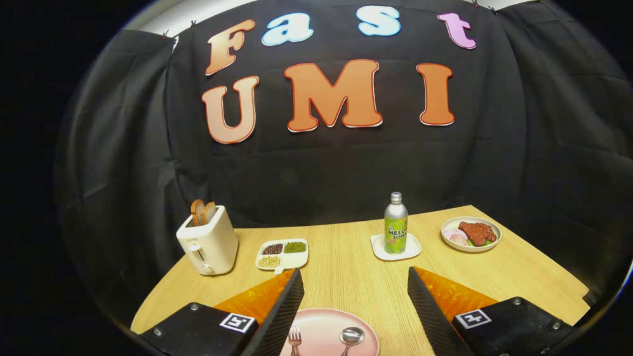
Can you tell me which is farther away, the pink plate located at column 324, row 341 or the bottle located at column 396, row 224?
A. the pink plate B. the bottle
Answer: B
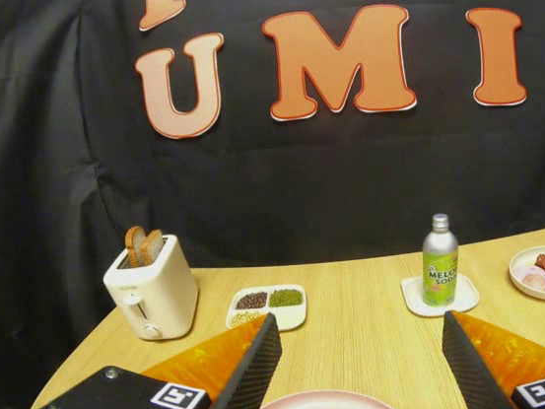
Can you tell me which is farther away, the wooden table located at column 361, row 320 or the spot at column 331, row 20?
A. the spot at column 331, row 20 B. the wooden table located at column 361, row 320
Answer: A
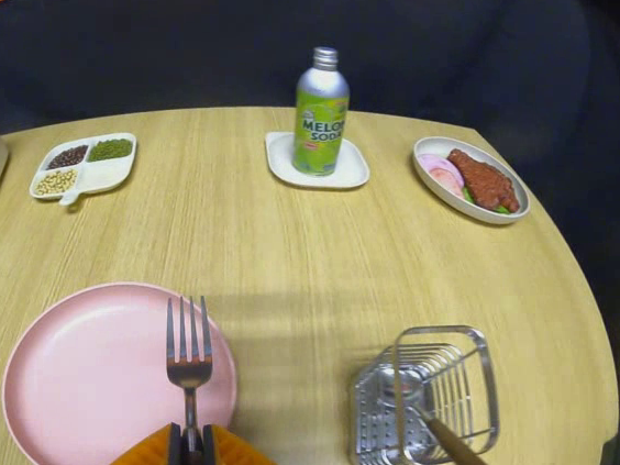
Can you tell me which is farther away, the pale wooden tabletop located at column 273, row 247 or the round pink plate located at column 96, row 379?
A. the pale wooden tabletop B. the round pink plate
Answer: A
